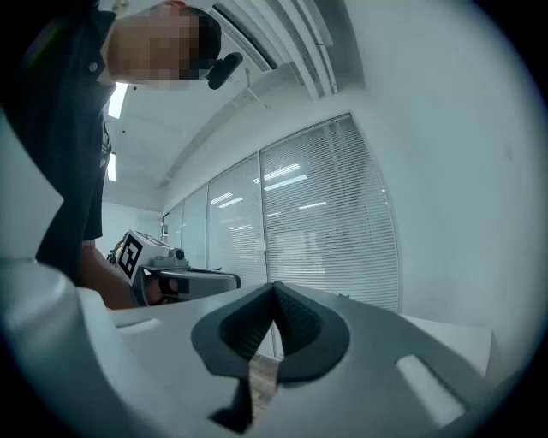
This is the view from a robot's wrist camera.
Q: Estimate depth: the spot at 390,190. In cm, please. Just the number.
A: 75.3
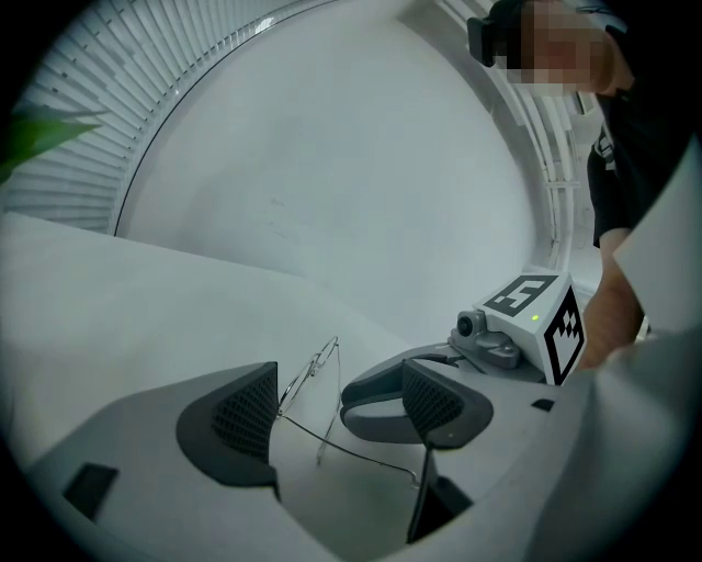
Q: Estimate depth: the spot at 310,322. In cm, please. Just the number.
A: 32.1
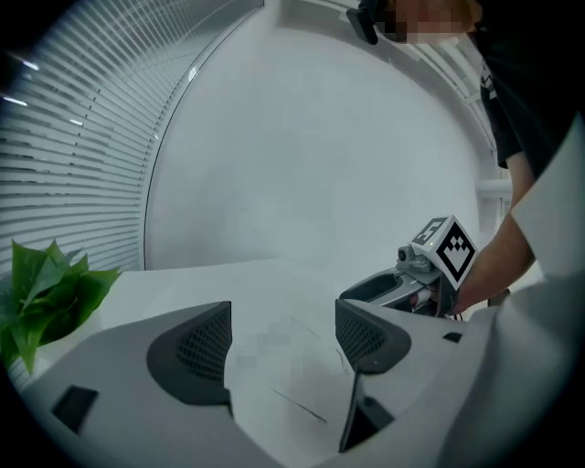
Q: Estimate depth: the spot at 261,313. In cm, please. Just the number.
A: 28.8
